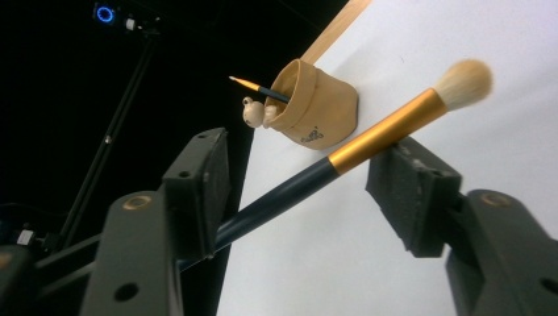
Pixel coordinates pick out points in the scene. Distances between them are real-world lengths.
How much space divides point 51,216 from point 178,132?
53.9 centimetres

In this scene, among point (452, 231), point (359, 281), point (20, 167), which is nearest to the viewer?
point (452, 231)

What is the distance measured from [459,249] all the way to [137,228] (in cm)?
7.6

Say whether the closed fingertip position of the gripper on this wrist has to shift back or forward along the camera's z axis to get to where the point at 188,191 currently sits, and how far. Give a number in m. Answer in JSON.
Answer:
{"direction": "back", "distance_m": 0.040}

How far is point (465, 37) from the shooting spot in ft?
0.67

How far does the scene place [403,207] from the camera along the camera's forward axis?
8.4 cm

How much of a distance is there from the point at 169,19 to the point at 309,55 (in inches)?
37.86

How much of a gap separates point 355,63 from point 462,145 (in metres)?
0.18

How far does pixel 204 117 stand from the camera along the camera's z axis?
52.12 inches

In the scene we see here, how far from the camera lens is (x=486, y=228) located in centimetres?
6.1

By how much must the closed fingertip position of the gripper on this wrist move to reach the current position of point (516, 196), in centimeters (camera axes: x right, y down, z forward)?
(11.3, 1.3, 3.3)

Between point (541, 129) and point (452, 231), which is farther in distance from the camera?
point (541, 129)

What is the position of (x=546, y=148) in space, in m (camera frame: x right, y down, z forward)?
(0.132, -0.005, 0.140)

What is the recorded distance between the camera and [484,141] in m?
0.17

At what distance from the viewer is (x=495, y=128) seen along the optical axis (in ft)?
0.54

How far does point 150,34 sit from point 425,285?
4.600 ft

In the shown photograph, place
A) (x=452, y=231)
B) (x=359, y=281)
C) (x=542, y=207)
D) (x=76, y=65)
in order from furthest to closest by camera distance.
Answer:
(x=76, y=65)
(x=359, y=281)
(x=542, y=207)
(x=452, y=231)

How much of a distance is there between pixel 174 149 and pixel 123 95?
0.29 m

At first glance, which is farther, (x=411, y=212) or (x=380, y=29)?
(x=380, y=29)

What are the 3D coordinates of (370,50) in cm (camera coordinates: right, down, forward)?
(9.9, -11.6, 30.9)

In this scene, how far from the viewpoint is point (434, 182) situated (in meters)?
0.07

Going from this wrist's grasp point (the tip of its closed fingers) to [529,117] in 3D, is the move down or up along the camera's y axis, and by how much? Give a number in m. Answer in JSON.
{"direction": "up", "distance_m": 0.028}

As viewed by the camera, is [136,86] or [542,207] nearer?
[542,207]

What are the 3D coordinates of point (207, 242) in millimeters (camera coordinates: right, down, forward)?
(-20, 23, 78)

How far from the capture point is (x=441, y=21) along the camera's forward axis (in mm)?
229

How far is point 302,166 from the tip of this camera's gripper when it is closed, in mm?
256

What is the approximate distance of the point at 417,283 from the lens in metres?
0.18
